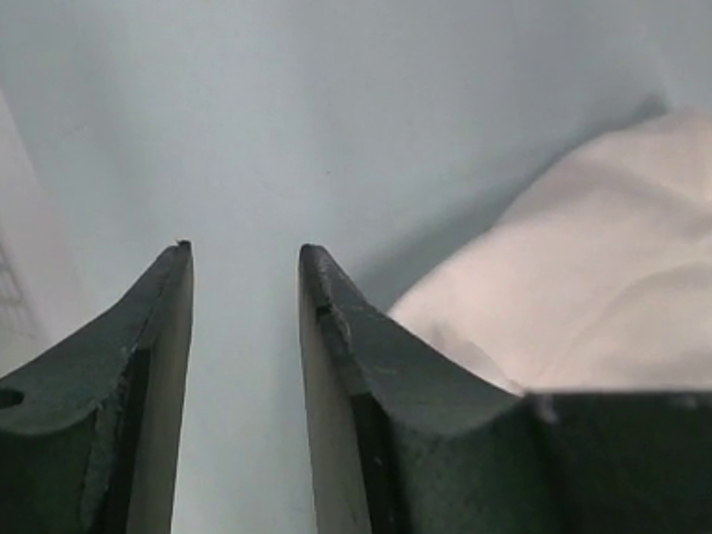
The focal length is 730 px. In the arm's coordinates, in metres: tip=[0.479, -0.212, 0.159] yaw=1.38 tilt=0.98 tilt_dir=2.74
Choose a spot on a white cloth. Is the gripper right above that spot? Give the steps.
White cloth: pixel (614, 278)
Going straight down, the gripper lands at: (137, 245)
Gap right in the image: about 0.227 m
Gap up in the image: about -0.019 m
Image right, in the arm's axes = (cos(yaw), sin(yaw)) = (cos(1.38), sin(1.38)) = (0.190, 0.982)
Image up, in the arm's axes = (-sin(yaw), cos(yaw)) = (-0.982, 0.190)
Move = gap right * image right + gap up * image up = 0.227 * (0.190, 0.982) + (-0.019) * (-0.982, 0.190) = (0.062, 0.219) m
Goal = tip + move = (0.479, -0.212) + (0.062, 0.219) = (0.541, 0.007) m
Distance to move = sqrt(0.062^2 + 0.219^2) = 0.228 m
Lined up (within 0.02 m)? 0.228 >= 0.02, so no
